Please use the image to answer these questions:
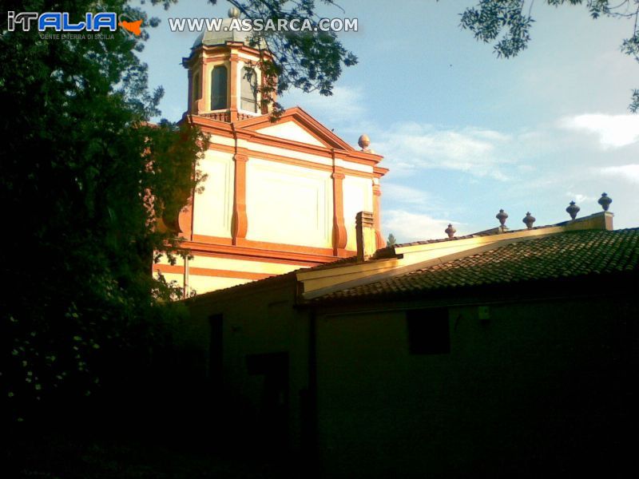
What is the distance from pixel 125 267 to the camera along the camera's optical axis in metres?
10.3

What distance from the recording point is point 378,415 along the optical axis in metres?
11.9

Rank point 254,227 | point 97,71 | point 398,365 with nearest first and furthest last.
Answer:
point 97,71 < point 398,365 < point 254,227

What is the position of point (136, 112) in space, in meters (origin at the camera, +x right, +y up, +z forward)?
(-3.11, 2.15, 11.11)

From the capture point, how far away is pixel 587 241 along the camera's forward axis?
1487 cm

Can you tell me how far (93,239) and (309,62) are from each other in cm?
431

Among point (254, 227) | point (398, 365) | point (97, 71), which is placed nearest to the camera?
point (97, 71)

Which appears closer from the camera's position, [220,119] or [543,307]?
[543,307]

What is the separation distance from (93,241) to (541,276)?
282 inches

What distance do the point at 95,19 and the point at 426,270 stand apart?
26.7ft

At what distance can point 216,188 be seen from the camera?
2367cm

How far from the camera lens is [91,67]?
9852mm

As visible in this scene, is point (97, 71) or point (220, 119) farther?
point (220, 119)

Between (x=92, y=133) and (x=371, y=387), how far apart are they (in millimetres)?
6560

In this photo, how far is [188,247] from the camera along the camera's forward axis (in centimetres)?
2172

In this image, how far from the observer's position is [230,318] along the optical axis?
664 inches

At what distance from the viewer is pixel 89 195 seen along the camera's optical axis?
30.1 ft

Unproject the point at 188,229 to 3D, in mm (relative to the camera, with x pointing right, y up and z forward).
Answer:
(-4531, 344, 22562)

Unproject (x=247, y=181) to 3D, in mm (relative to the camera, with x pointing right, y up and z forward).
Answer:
(-2685, 2151, 24297)

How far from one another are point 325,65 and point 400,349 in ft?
17.0

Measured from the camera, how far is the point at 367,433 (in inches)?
471

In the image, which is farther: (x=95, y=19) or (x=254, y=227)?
(x=254, y=227)

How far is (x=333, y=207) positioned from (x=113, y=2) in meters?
16.5
